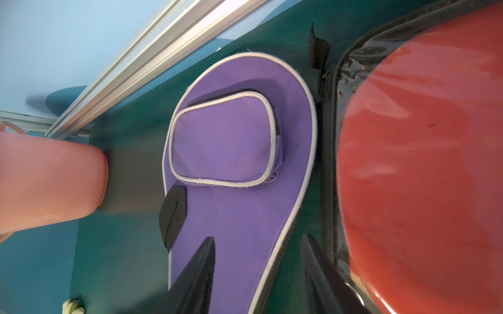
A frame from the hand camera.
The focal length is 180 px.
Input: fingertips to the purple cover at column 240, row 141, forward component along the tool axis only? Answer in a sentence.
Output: The forward offset of the purple cover at column 240, row 141 from the gripper's fingertips along the tool axis is 9.5 centimetres.
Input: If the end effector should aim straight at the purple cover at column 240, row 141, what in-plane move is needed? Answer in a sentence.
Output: Depth aside, aligning with the purple cover at column 240, row 141 needs a move of 1.2 centimetres left and 1.8 centimetres up.
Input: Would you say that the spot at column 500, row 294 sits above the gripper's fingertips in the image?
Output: No.
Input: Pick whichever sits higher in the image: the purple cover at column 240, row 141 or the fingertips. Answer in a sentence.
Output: The purple cover at column 240, row 141 is higher in the image.
